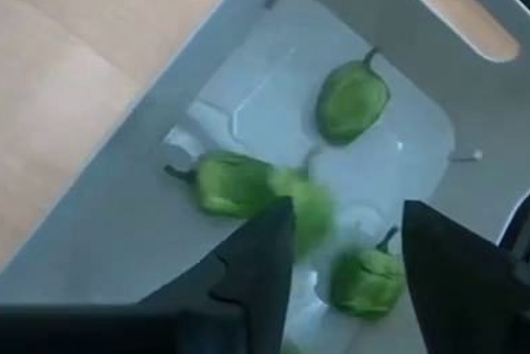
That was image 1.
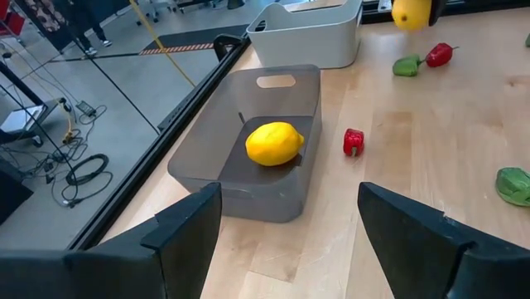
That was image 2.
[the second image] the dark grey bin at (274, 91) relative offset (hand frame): left: 0.2 cm, up: 0.5 cm, forward: 30.0 cm
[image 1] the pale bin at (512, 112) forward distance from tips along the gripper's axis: 8.7 cm
